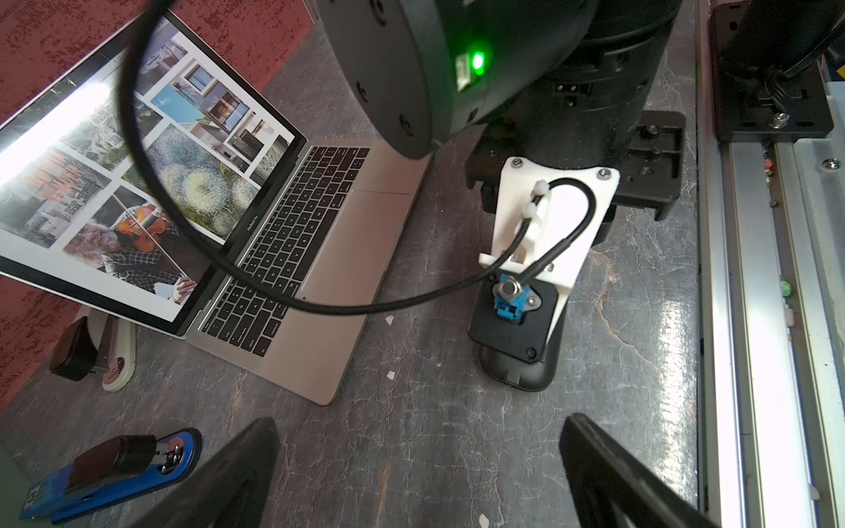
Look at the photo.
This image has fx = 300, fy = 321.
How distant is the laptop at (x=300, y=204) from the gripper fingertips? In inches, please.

14.1

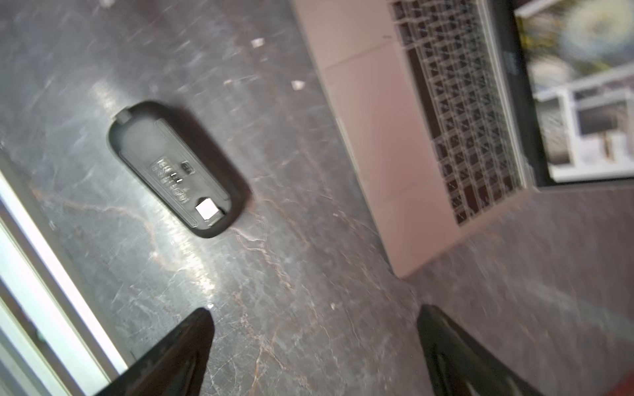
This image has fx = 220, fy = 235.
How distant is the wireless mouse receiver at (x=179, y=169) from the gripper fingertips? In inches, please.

5.8

